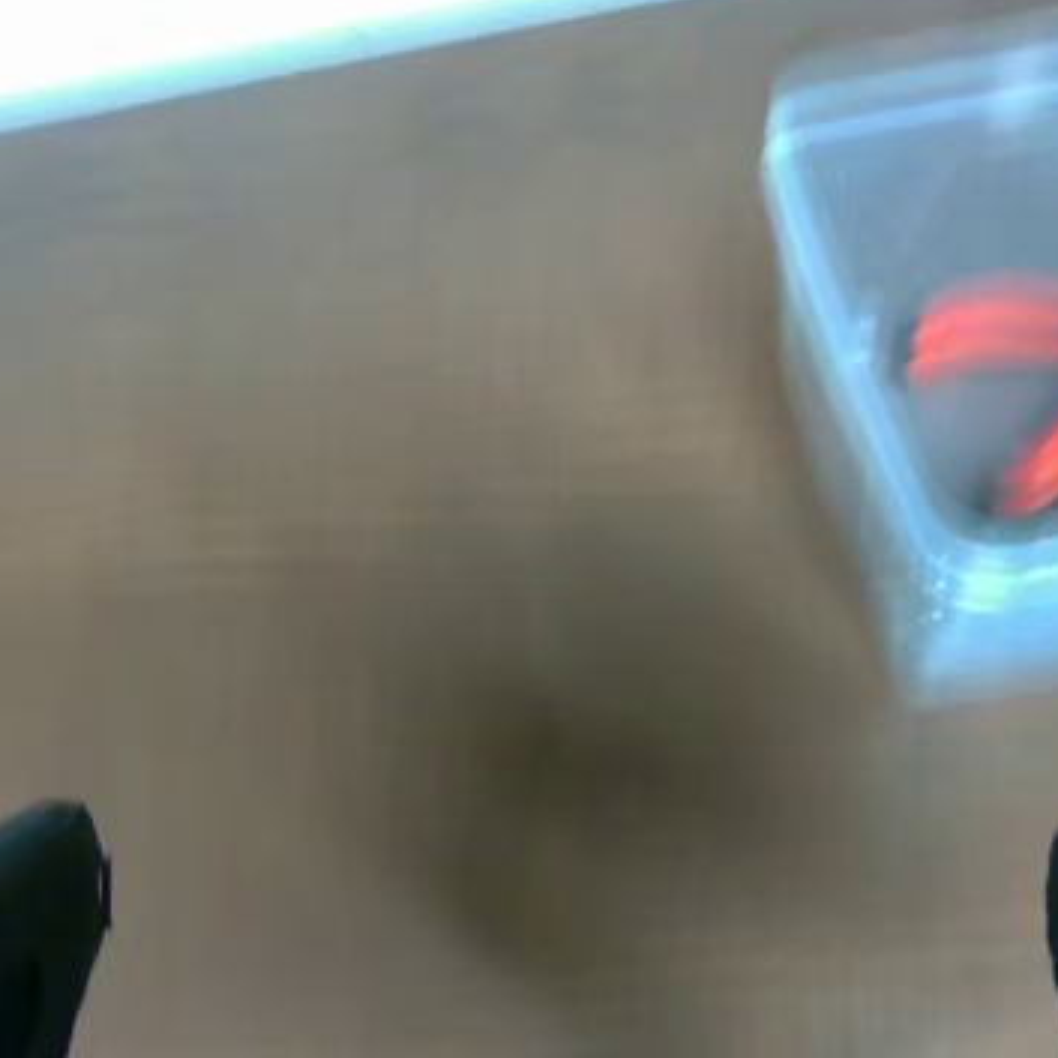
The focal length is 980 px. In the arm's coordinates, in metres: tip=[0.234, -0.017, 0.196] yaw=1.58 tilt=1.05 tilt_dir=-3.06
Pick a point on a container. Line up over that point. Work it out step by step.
Container: pixel (1008, 148)
Spot straight below the gripper: (659, 1056)
Error right in the picture ≈ 0.133 m
Error up in the picture ≈ 0.270 m
Picture right, in the arm's axes = (cos(yaw), sin(yaw)) = (cos(1.58), sin(1.58)) = (-0.009, 1.000)
Picture up, in the arm's axes = (-sin(yaw), cos(yaw)) = (-1.000, -0.009)
Move = error right · picture right + error up · picture up = 0.133 · (-0.009, 1.000) + 0.270 · (-1.000, -0.009) = (-0.271, 0.131) m
Goal = tip + move = (0.234, -0.017) + (-0.271, 0.131) = (-0.037, 0.114) m
Length of the move = √((-0.271)² + 0.131²) = 0.301 m
Lined up already (within 0.02 m)? 0.301 ≥ 0.02, so no
